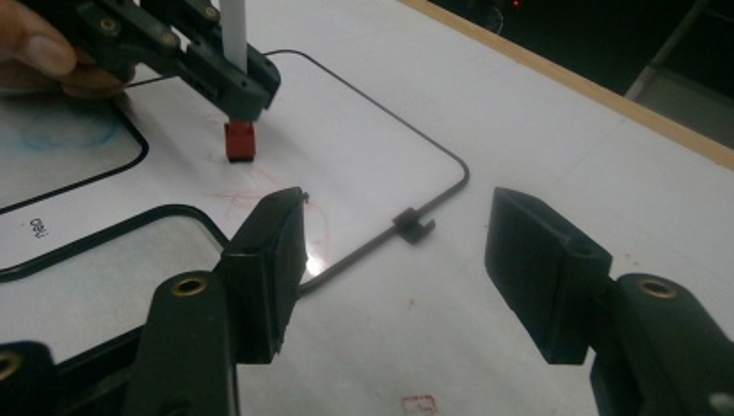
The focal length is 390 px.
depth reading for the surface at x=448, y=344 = 17 cm
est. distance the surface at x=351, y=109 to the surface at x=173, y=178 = 14 cm
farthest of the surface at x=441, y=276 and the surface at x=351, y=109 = The surface at x=351, y=109
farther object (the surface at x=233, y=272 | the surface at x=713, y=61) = The surface at x=713, y=61
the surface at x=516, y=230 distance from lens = 9 cm
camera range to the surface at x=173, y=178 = 21 cm
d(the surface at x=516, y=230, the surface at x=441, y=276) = 11 cm
